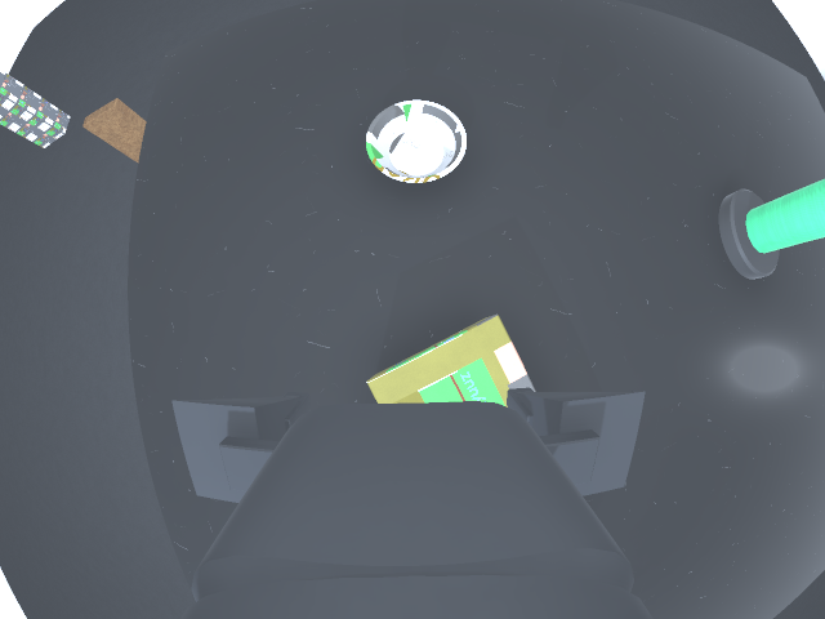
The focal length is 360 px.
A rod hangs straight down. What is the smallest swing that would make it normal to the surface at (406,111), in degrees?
60°

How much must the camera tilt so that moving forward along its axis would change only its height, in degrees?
5°

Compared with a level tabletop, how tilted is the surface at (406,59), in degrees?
0°

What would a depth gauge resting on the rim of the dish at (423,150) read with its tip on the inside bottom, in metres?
0.020 metres

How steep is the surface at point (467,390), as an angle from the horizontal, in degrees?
0°

